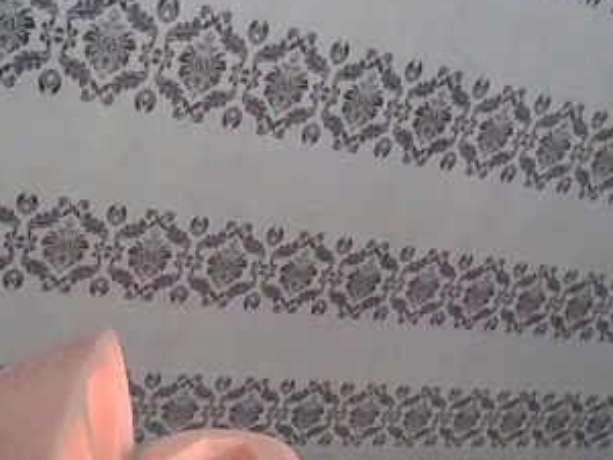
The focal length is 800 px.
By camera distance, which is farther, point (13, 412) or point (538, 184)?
point (538, 184)

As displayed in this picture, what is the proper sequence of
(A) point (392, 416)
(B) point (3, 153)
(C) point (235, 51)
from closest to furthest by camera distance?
(B) point (3, 153) < (C) point (235, 51) < (A) point (392, 416)

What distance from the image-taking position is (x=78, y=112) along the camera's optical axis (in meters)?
0.490

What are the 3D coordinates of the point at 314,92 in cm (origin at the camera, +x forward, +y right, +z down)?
(55.1, 0.4, -9.0)

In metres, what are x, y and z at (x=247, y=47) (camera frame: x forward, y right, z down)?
(0.517, -0.038, -0.112)

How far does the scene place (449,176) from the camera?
63.0 centimetres

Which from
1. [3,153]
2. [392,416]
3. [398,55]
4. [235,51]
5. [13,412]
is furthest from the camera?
[392,416]

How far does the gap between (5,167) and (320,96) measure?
21.1cm

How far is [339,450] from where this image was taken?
724 mm

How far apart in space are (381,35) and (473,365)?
0.330 meters

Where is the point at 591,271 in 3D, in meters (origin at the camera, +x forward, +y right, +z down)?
(0.745, 0.251, 0.039)

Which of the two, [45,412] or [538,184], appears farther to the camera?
[538,184]

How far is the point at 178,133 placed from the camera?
1.716ft

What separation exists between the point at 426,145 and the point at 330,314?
149mm

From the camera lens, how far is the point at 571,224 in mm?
708

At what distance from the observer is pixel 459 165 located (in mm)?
630

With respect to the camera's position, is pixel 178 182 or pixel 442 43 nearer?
pixel 178 182

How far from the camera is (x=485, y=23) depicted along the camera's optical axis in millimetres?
582

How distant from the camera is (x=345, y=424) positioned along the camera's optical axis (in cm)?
71.1

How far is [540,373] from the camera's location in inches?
30.98

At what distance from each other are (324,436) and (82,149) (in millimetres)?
350

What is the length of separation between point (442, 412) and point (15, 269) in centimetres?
42.7

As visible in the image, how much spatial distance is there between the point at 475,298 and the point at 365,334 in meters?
0.104
